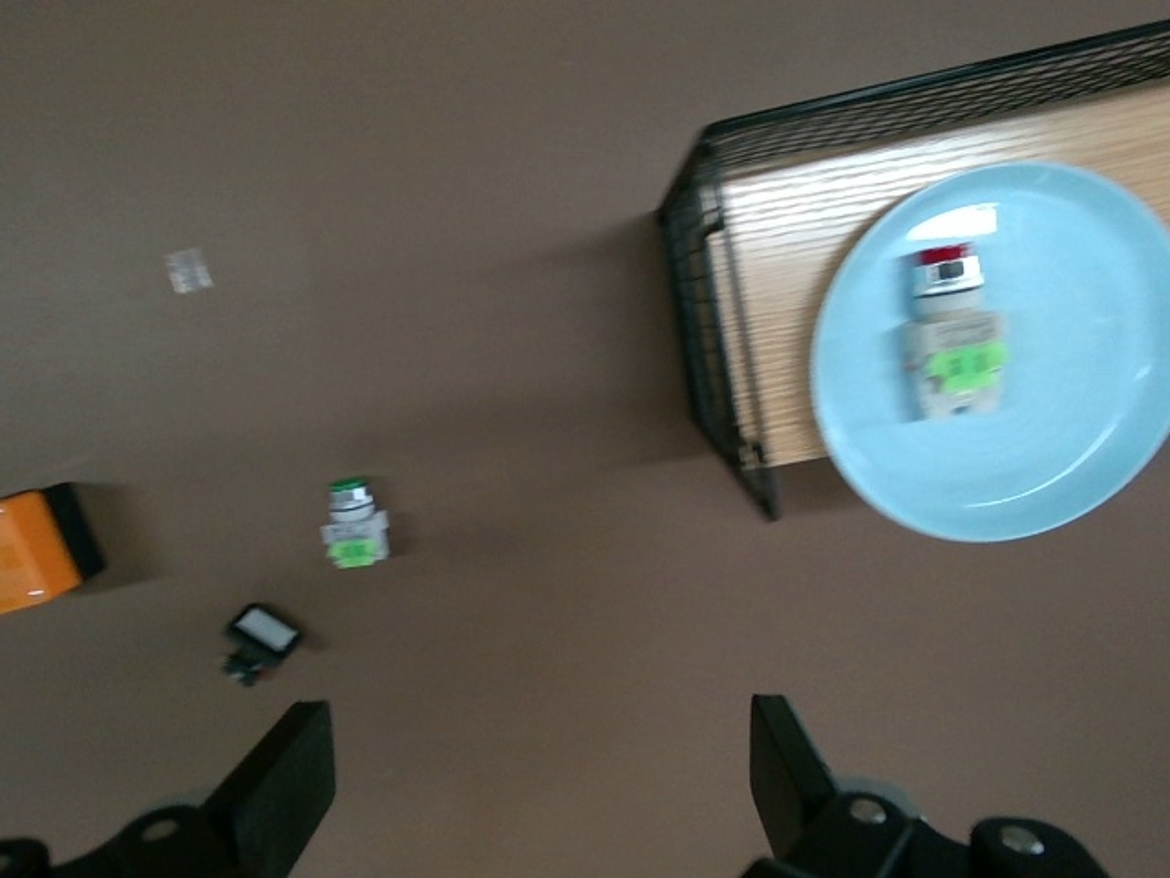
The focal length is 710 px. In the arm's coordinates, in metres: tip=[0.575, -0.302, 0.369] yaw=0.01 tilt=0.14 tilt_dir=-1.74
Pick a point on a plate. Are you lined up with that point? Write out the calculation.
Plate: at (1074, 255)
Where the gripper would land: (588, 419)
Offset right in the picture ≈ 0.250 m
Offset up in the picture ≈ 0.108 m
Picture right, in the arm's axes = (cos(yaw), sin(yaw)) = (cos(0.01), sin(0.01)) = (1.000, 0.010)
Picture up, in the arm's axes = (-sin(yaw), cos(yaw)) = (-0.010, 1.000)
Move = offset right * picture right + offset up * picture up = 0.250 * (1.000, 0.010) + 0.108 * (-0.010, 1.000) = (0.249, 0.111) m
Target = tip + move = (0.575, -0.302) + (0.249, 0.111) = (0.824, -0.191) m
Distance to move = sqrt(0.249^2 + 0.111^2) = 0.273 m
Lined up (within 0.02 m)? 0.273 >= 0.02, so no
